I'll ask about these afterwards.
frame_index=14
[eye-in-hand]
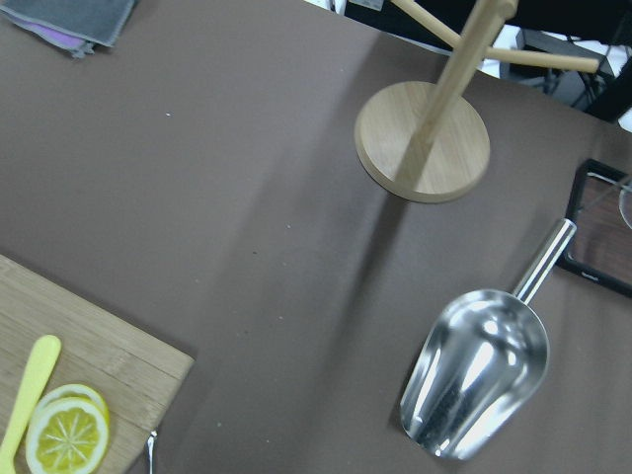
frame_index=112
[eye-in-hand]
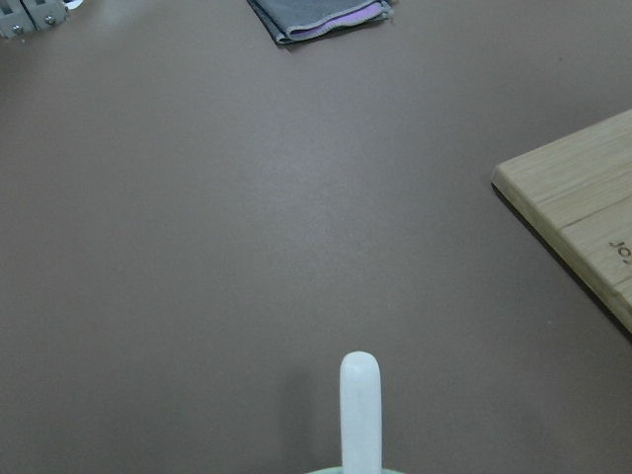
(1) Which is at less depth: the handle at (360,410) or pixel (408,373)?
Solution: The handle at (360,410) is nearer the lens.
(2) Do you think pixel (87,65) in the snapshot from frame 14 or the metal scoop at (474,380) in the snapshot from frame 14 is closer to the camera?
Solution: The metal scoop at (474,380) in the snapshot from frame 14.
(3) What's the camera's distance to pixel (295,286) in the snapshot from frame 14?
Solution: Looks like 43.4 centimeters.
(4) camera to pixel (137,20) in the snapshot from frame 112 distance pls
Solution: Roughly 49.0 centimeters from the viewpoint.
